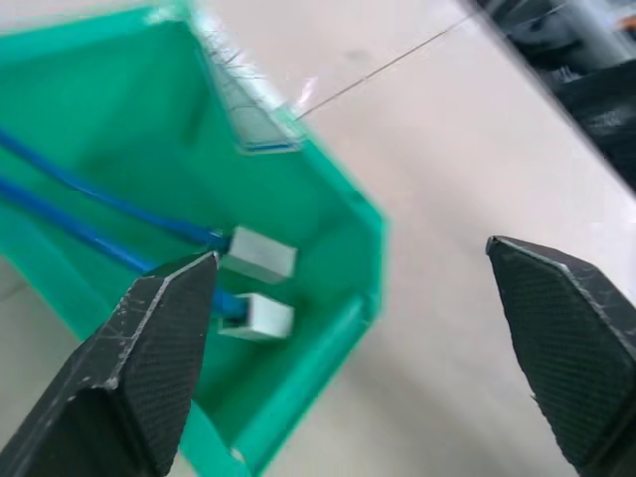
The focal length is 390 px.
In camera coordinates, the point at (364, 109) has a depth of 0.354 meters.
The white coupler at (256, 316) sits 0.187 meters from the camera.
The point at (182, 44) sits 0.186 meters from the camera.
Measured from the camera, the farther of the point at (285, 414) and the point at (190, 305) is the point at (285, 414).
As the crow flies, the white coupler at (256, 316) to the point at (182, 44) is 0.135 meters.
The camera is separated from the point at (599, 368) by 0.062 meters.
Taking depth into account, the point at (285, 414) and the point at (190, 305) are 0.083 meters apart.
